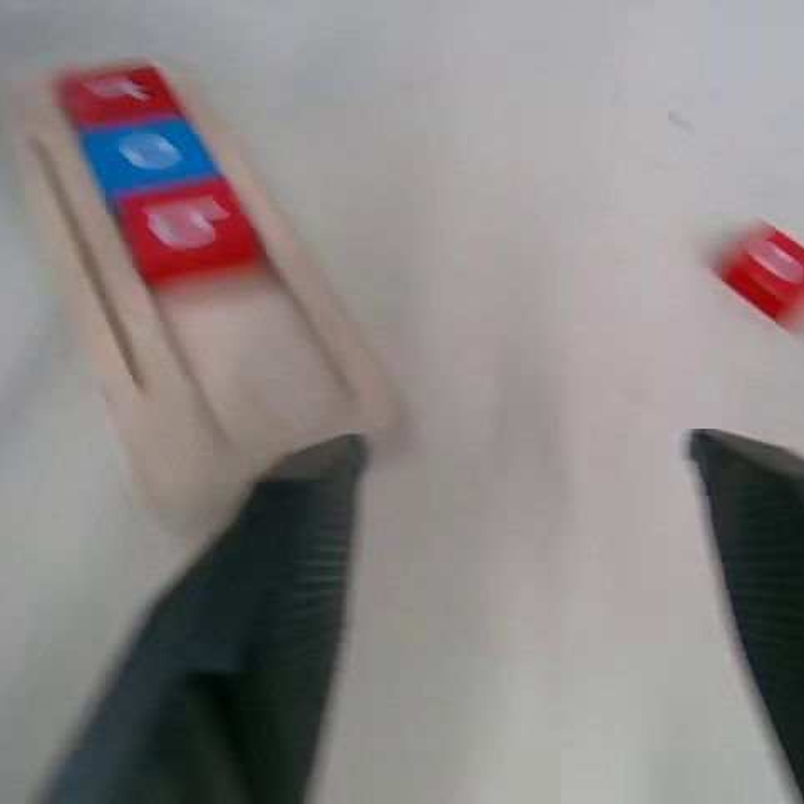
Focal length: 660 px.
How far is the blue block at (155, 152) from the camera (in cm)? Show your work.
Real size ≈ 3.1 cm
Edges: (94, 169), (200, 141)
Size in the image = √((200 - 94)² + (169 - 141)²) = 110 px
Depth = focal length · real size / size in the image = 660 · 3.1 / 110 = 18.6 cm
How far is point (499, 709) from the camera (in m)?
0.144
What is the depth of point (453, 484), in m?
0.170
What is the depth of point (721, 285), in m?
0.232
